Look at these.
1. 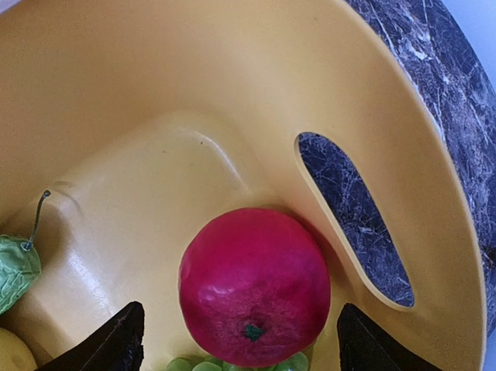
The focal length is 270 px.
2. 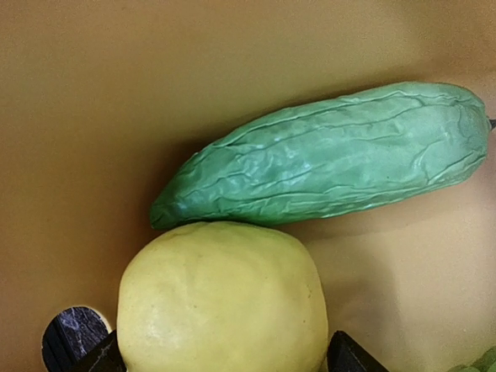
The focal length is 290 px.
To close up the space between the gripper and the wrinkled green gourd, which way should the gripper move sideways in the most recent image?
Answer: right
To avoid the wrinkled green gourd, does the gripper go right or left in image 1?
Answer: right
